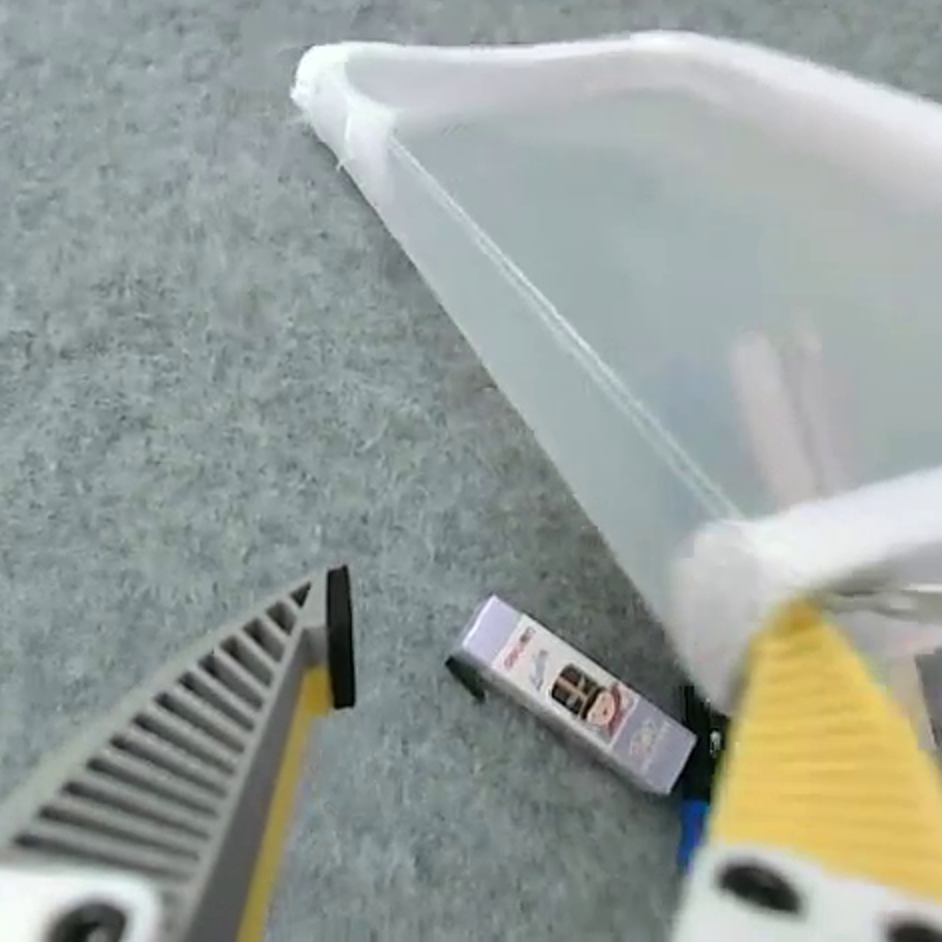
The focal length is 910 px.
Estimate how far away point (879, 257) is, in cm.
20.6
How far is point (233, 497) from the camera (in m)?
0.230
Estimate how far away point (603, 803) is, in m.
0.220
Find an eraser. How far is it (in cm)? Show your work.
Location: (507, 647)
Endpoints: (467, 626), (682, 765)
Apparent size = sqrt((682 - 467)^2 + (765 - 626)^2) = 256 px
Physical size ≈ 5.8 cm
Distance = focal length * physical size / apparent size = 910 * 5.8 / 256 = 20.6 cm
